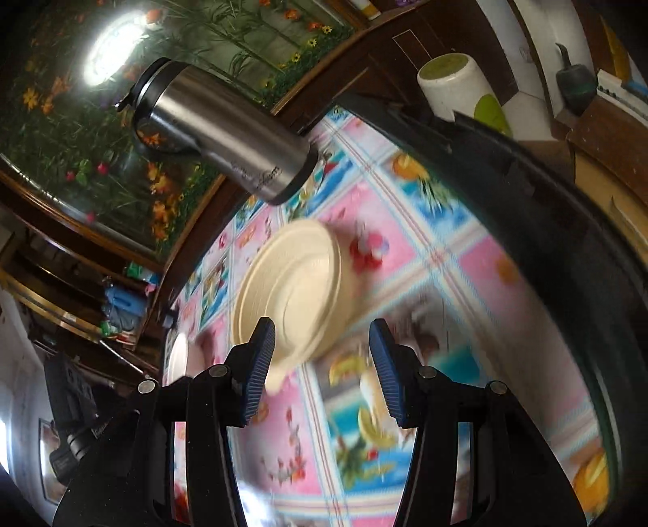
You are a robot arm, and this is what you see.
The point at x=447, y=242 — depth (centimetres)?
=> 16.5
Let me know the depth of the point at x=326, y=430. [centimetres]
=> 16.9
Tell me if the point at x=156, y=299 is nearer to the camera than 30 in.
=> Nope.
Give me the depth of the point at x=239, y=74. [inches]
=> 33.3
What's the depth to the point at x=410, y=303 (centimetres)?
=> 16.8
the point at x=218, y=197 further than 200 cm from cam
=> Nope.
